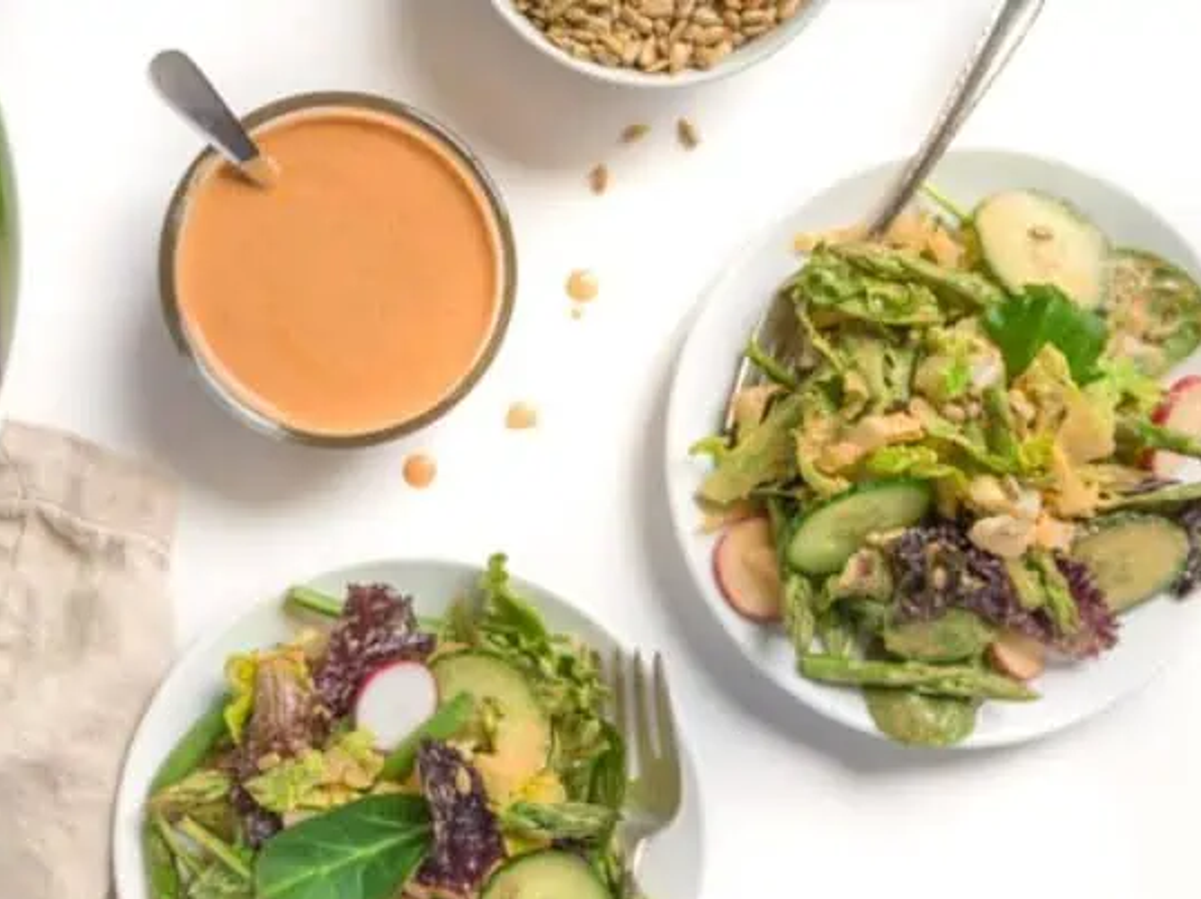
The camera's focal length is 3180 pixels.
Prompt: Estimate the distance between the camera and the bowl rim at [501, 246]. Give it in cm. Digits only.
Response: 95.4

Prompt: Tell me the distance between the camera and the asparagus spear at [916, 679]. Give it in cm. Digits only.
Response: 97.6

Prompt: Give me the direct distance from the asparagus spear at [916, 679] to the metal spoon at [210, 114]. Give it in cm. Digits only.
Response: 27.5

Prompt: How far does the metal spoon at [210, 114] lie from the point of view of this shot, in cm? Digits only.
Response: 92.7

